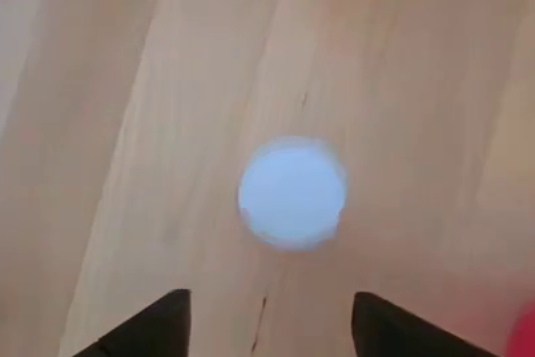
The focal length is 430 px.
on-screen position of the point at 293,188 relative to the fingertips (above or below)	above
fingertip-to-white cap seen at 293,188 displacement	4 mm to the right, 31 mm up, 6 mm forward
